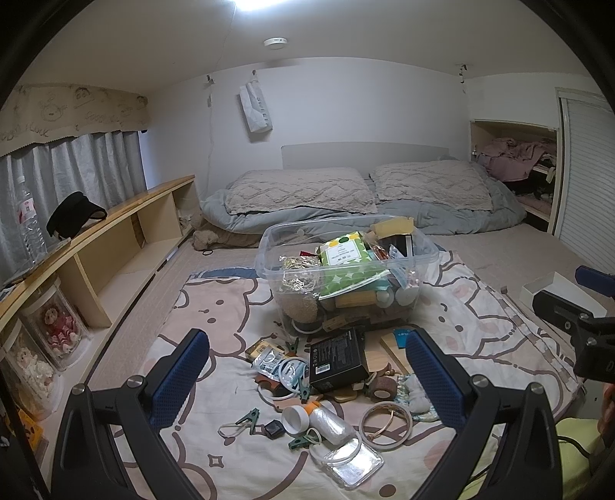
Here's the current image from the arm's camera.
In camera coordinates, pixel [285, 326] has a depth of 55.5 centimeters.
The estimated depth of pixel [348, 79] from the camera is 109.0 centimeters.
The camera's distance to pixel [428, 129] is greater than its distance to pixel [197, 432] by 95.1 centimeters.
